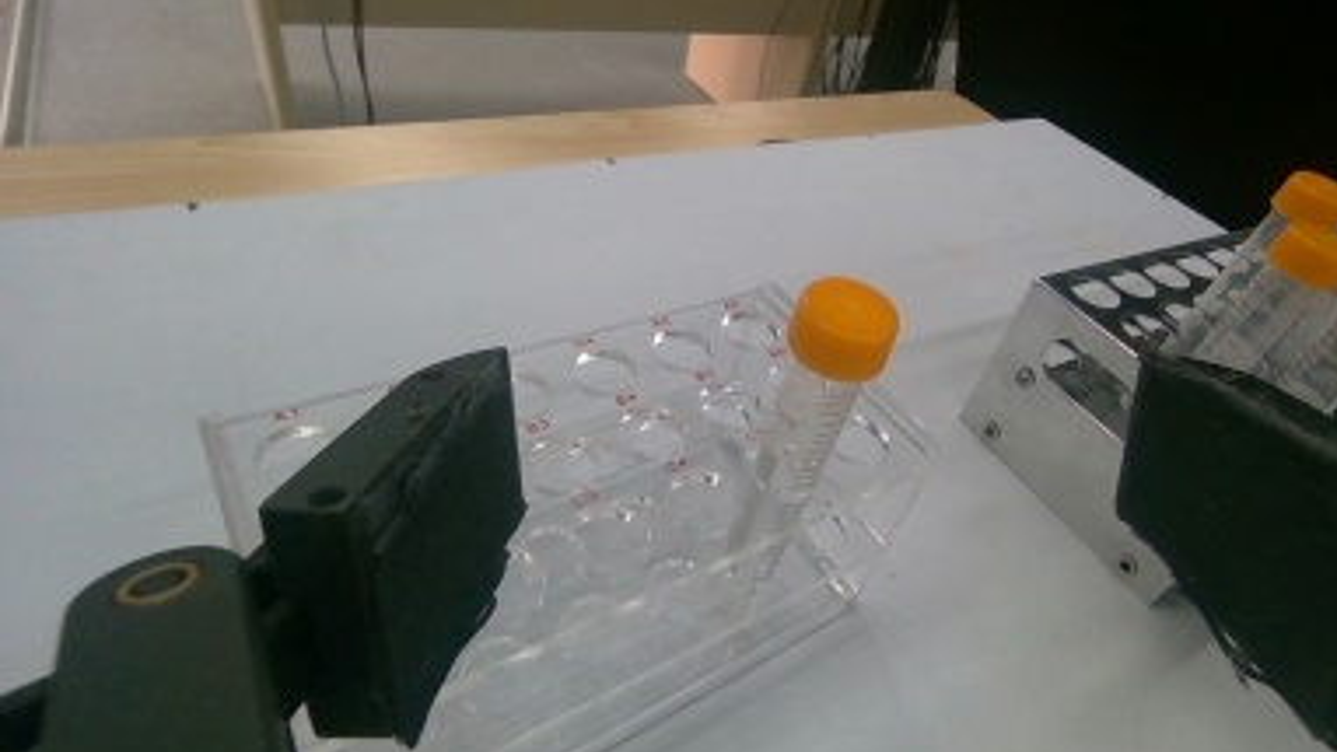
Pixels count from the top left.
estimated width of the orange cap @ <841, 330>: 0.8 inches
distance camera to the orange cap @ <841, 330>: 5.8 inches
